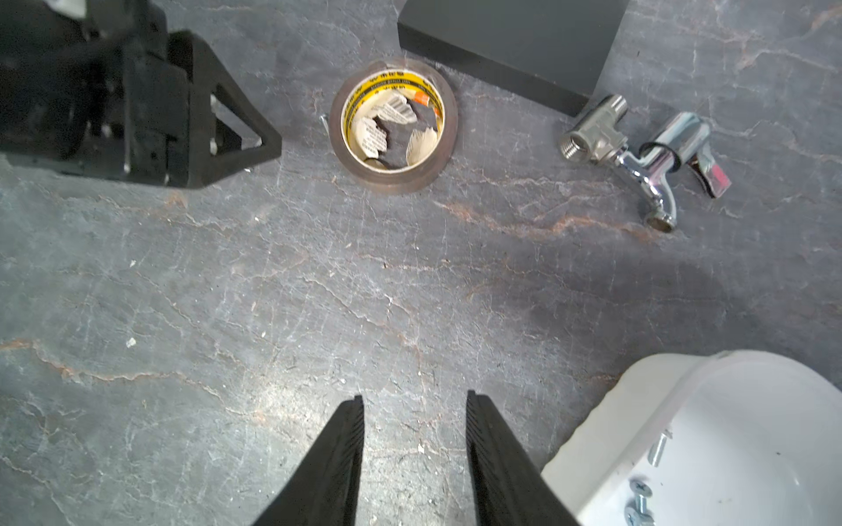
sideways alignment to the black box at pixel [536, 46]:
9 cm right
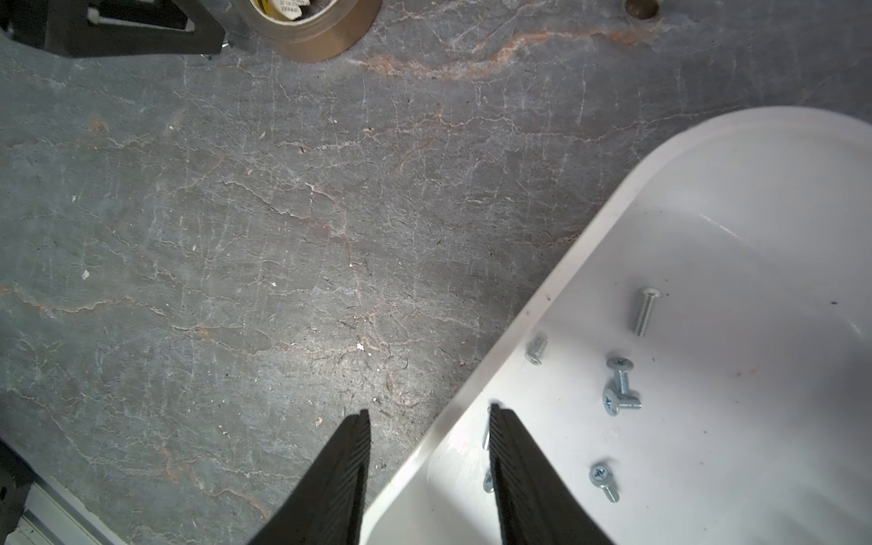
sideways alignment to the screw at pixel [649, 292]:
11 cm right
